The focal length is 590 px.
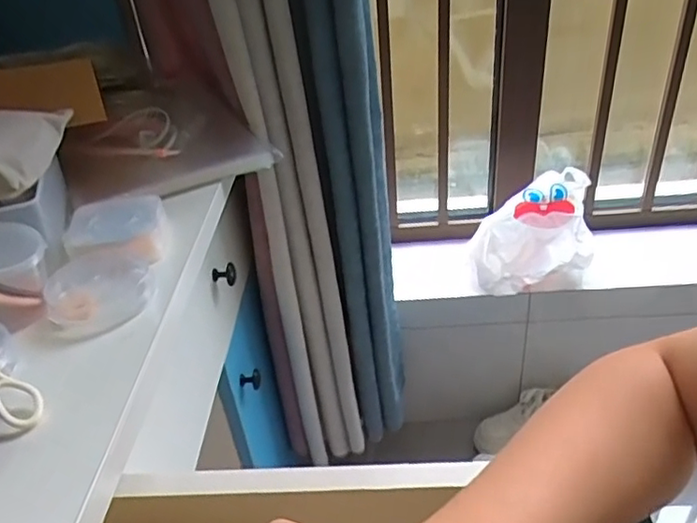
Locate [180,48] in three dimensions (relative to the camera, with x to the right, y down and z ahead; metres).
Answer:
(-0.232, -0.294, 0.818)

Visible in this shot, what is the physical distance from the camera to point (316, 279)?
86.9 cm

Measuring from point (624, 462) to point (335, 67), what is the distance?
569 mm

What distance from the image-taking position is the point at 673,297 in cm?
108.1

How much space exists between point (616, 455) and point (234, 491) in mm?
228

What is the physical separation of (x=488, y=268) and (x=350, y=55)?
0.52 meters

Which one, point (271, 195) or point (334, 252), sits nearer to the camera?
point (271, 195)

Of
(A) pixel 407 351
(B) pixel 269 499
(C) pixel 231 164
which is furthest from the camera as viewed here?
(A) pixel 407 351

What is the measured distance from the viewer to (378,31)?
1.05 meters

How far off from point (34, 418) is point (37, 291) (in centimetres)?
12.3

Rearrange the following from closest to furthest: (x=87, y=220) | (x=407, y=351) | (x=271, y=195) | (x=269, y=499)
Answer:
1. (x=269, y=499)
2. (x=87, y=220)
3. (x=271, y=195)
4. (x=407, y=351)

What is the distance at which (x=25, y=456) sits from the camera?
1.188 feet

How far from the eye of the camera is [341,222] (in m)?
0.85

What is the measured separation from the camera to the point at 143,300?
0.48 meters

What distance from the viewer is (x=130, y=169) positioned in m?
0.66

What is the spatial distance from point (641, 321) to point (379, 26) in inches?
28.71

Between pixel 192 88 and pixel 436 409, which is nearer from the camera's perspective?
pixel 192 88

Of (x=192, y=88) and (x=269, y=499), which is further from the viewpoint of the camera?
(x=192, y=88)

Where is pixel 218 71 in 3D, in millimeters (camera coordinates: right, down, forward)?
(-153, -224, 699)

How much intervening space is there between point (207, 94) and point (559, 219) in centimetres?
68.6

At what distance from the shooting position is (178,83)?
0.84m

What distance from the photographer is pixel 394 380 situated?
105.9 cm

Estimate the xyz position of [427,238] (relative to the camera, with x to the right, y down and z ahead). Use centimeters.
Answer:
(16.8, -4.9, 125.5)
